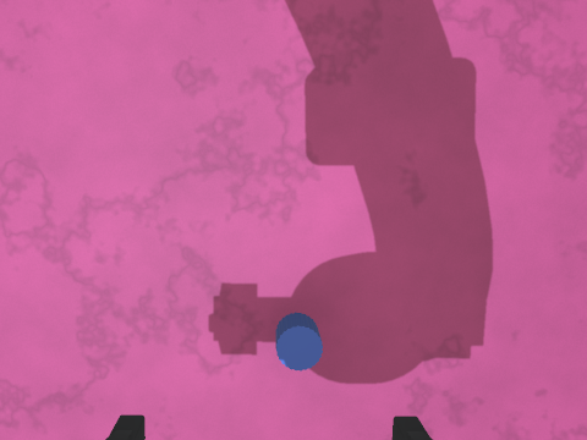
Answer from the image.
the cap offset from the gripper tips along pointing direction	0.070 m
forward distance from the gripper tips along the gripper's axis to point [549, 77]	0.089 m
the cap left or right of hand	right
